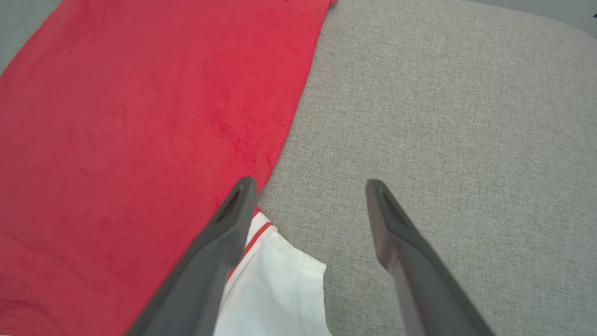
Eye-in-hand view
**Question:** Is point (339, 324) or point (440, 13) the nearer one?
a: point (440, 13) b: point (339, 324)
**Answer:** b: point (339, 324)

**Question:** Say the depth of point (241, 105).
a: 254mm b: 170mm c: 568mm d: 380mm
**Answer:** a: 254mm

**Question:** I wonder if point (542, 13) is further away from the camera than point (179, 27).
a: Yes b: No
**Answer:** a: Yes

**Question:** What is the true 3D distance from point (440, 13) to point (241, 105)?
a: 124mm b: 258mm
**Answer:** b: 258mm

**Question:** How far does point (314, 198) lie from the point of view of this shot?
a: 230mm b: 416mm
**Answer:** a: 230mm

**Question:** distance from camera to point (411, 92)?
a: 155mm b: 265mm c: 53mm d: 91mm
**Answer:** b: 265mm

